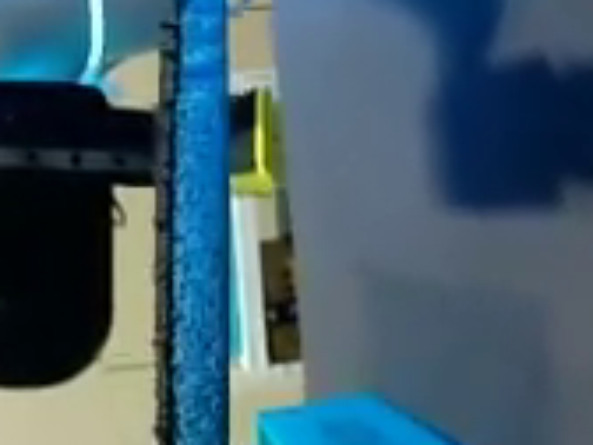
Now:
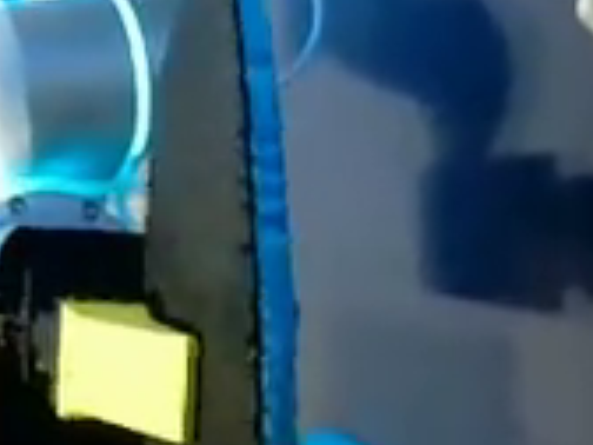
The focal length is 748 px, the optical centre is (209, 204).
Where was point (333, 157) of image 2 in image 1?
[362, 111]
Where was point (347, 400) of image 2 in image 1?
[379, 360]
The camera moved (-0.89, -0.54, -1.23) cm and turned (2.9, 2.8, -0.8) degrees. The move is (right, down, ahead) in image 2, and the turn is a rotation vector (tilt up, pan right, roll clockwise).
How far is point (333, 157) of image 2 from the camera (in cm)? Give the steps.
In image 1: (362, 111)
Lens distortion: small
Corrected for the turn = (362, 111) rotated by (-2.9, -2.8, 0.8) degrees = (325, 152)
Parallax in x = 325 - 333 = -8 px, too small to triangulate
Estimated depth ≈ 80.2 cm
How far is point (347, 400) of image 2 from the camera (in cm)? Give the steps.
In image 1: (379, 360)
Lens distortion: too large to triangulate
Estimated depth ≈ 79.4 cm
